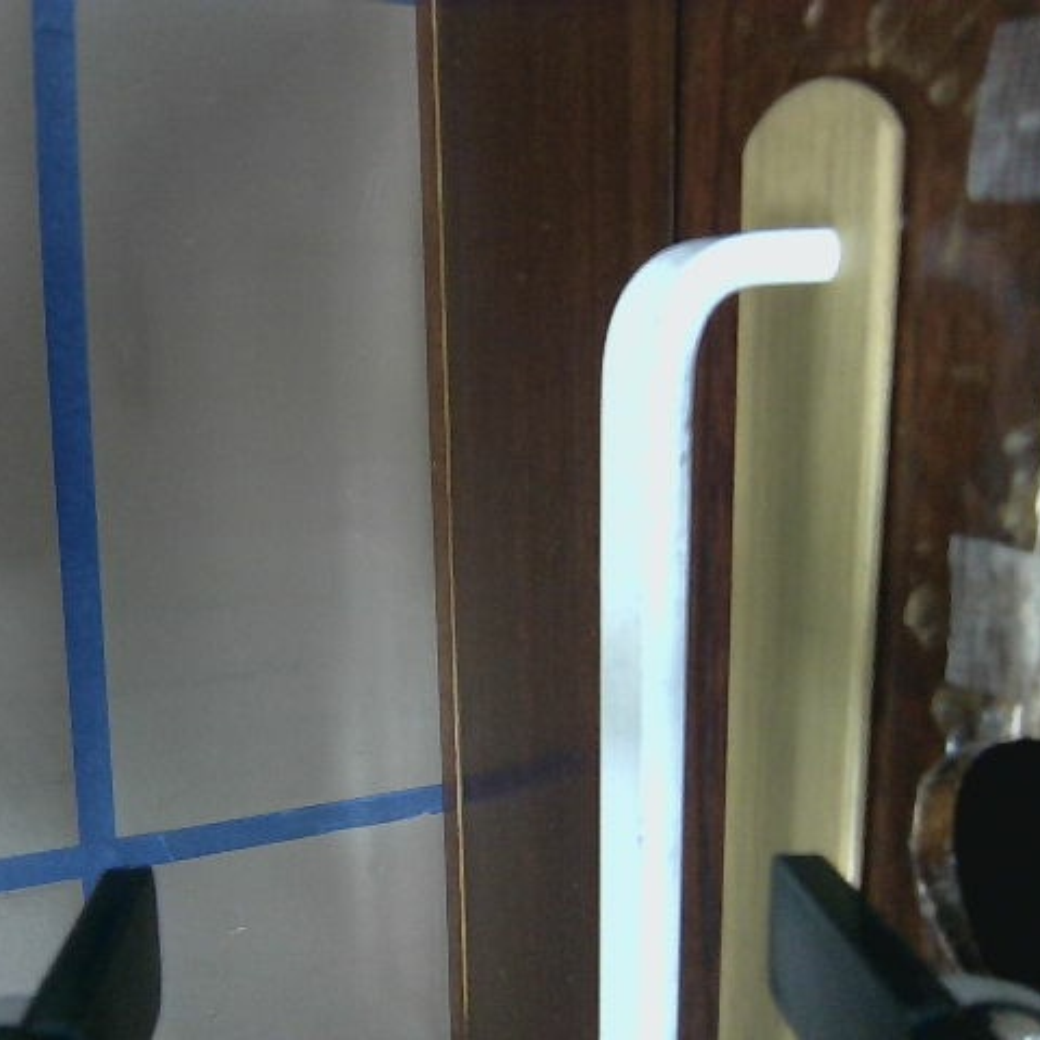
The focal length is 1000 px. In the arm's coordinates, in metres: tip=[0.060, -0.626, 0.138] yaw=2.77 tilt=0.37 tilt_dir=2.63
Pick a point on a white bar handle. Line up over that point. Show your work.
White bar handle: pixel (646, 651)
Spot straight below the gripper: (246, 650)
Error right in the picture ≈ 0.024 m
Error up in the picture ≈ 0.040 m
Picture right, in the arm's axes = (cos(yaw), sin(yaw)) = (cos(2.77), sin(2.77)) = (-0.932, 0.363)
Picture up, in the arm's axes = (-sin(yaw), cos(yaw)) = (-0.363, -0.932)
Move = error right · picture right + error up · picture up = 0.024 · (-0.932, 0.363) + 0.040 · (-0.363, -0.932) = (-0.037, -0.029) m
Target = tip + move = (0.060, -0.626) + (-0.037, -0.029) = (0.023, -0.655) m
Distance to move = √((-0.037)² + (-0.029)²) = 0.047 m
Lined up to begin with (within 0.02 m)? 0.047 ≥ 0.02, so no
